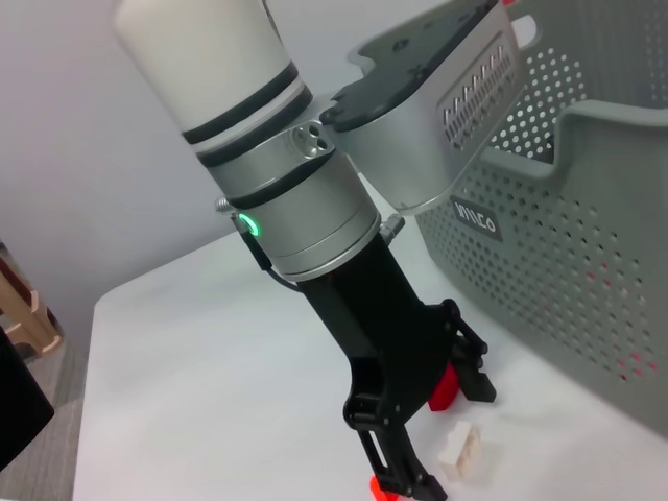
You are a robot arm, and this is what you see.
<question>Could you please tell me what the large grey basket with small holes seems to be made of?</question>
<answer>Grey plastic</answer>
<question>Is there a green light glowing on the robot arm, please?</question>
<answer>Yes, there is.</answer>
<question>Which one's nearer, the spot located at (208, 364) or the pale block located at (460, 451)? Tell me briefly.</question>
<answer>The pale block is in front.</answer>
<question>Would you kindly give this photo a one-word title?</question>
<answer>Robotics</answer>
